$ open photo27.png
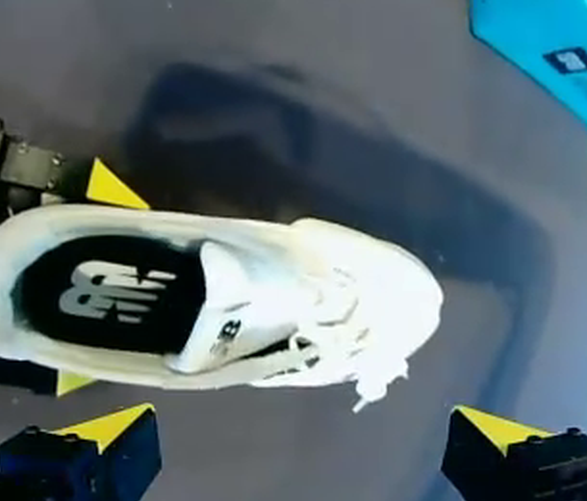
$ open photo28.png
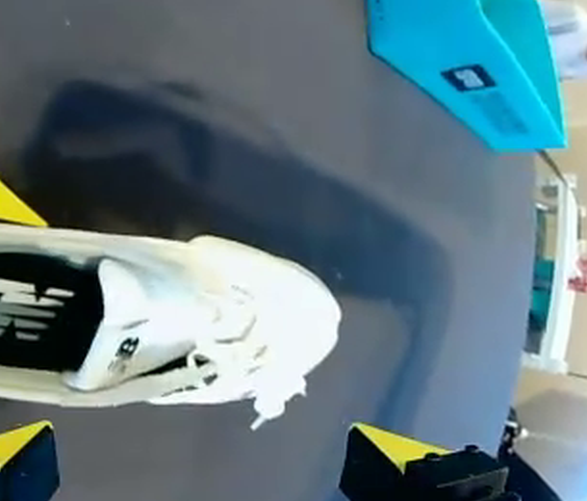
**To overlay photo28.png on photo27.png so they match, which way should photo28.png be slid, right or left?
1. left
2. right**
2. right

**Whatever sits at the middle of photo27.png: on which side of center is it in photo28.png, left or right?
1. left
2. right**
1. left

